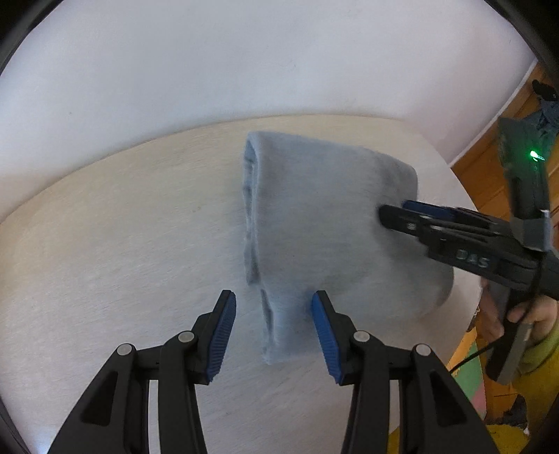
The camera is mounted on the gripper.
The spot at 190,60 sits 18 centimeters from the camera.
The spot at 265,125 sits 28 centimeters from the camera.
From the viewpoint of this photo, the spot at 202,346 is 7 centimeters away.
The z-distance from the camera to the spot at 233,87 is 25 centimeters.
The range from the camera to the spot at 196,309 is 16 centimeters.
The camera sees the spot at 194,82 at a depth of 21 centimeters.
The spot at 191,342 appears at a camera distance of 7 centimeters.
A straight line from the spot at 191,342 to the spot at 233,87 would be 31 centimeters long.
